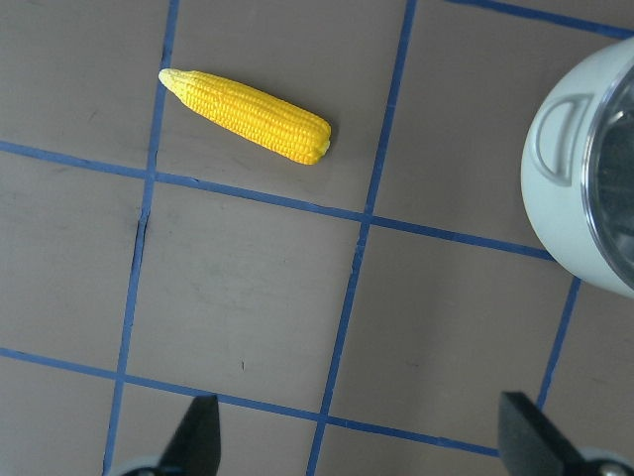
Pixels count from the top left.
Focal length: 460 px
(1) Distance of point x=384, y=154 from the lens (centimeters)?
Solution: 48.8 cm
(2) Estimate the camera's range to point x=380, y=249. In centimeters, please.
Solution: 50.3 cm
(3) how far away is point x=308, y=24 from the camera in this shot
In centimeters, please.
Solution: 47.1 cm
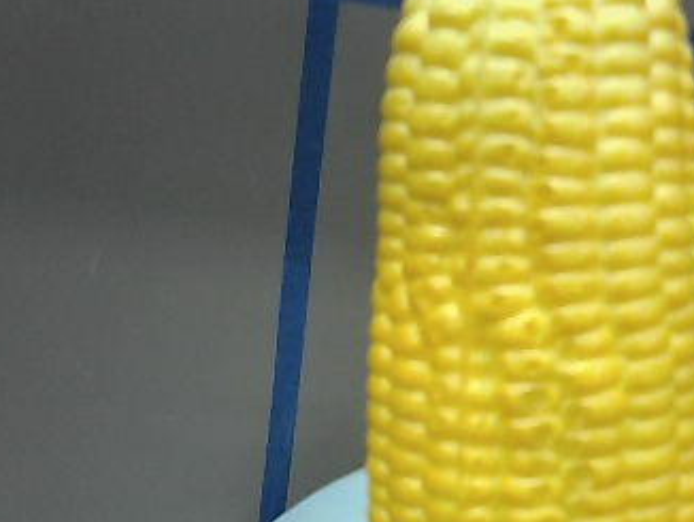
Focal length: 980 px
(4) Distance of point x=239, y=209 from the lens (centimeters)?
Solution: 35.2 cm
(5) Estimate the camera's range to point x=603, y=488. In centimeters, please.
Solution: 11.7 cm
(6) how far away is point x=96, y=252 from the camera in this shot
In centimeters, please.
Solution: 36.7 cm
